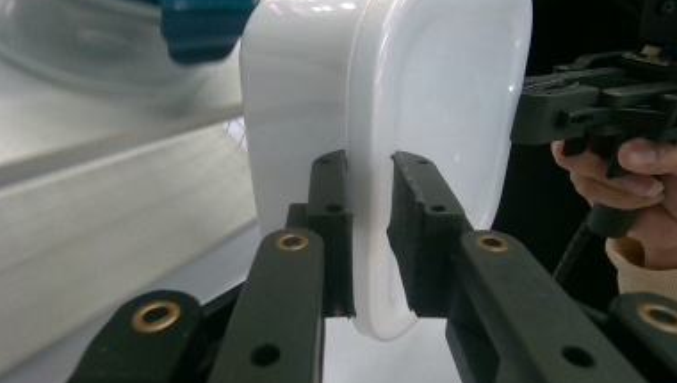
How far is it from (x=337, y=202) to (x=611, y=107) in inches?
6.42

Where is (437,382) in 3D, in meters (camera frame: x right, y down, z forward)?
(0.109, 0.210, 0.421)

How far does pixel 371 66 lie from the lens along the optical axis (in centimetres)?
10.6

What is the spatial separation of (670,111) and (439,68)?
0.362 ft

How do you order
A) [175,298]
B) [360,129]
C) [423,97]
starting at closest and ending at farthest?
[175,298] → [360,129] → [423,97]

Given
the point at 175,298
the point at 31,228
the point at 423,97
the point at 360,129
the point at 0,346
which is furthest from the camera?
the point at 31,228

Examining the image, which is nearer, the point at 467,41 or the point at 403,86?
the point at 403,86

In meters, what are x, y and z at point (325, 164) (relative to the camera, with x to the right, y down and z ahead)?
(-0.004, -0.007, 0.106)

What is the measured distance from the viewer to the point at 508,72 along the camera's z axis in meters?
0.175

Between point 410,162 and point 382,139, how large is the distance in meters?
0.011

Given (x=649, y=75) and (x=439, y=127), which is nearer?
(x=439, y=127)

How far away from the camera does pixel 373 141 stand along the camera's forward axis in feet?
0.361

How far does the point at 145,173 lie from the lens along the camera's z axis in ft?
1.322

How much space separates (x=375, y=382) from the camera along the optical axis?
1.272 feet

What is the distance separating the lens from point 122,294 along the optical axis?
0.320m

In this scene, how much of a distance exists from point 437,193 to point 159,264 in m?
0.328

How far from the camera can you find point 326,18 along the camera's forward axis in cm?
11.9

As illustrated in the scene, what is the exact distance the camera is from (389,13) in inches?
4.14

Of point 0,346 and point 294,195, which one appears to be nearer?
point 294,195

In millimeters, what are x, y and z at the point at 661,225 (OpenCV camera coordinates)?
(203, 21, 237)

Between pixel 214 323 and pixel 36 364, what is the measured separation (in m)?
0.303

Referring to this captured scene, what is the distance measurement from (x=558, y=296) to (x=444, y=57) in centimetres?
11.0

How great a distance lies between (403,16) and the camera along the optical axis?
107mm
